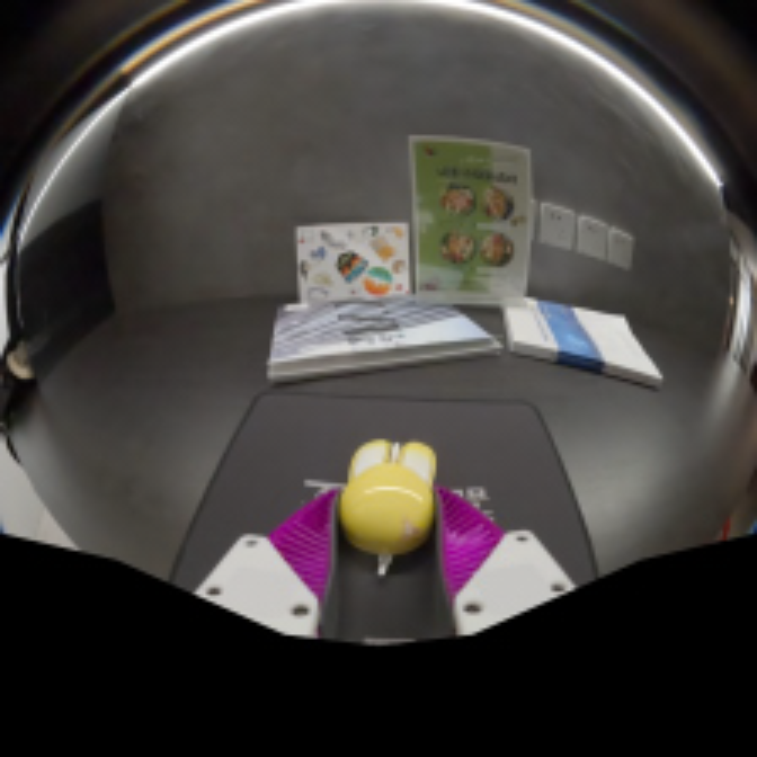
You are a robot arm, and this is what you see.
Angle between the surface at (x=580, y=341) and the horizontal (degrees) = 2 deg
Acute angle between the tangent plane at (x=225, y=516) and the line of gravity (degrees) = 90 deg
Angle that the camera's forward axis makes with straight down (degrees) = 56 deg
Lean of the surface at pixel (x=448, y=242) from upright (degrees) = 1 deg
